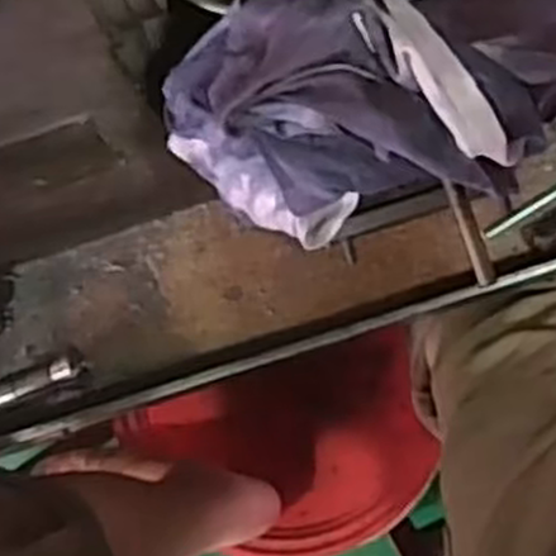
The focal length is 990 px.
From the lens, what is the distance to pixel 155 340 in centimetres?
61.2

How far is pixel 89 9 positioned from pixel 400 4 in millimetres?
116

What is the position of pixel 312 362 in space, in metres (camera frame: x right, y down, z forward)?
(0.033, 0.078, 0.931)

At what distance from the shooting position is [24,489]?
575 millimetres

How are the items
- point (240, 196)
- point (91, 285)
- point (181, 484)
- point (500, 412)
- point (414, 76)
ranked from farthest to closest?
point (181, 484)
point (91, 285)
point (500, 412)
point (240, 196)
point (414, 76)

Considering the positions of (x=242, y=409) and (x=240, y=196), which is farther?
(x=242, y=409)

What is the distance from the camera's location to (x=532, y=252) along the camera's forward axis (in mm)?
575

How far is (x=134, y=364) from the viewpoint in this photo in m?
0.61

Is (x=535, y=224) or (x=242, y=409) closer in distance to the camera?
(x=535, y=224)

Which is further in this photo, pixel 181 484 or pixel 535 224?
pixel 181 484

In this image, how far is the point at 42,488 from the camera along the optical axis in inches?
23.18

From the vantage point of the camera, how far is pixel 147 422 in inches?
36.01

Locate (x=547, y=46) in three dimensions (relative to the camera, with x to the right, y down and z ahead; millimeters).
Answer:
(103, -88, 363)

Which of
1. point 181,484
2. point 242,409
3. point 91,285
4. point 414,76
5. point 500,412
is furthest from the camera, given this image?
point 242,409

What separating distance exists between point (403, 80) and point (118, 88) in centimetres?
13.2

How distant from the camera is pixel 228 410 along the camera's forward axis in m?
0.93

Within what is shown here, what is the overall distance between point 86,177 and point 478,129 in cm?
22.5

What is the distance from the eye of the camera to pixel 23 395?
60.0 centimetres

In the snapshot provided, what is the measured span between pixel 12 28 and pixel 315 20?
0.367 feet

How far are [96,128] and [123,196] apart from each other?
0.362 feet

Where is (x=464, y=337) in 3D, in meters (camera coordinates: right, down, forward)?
(0.125, 0.040, 0.659)

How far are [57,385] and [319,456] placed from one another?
0.37 metres

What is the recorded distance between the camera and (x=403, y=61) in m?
0.35
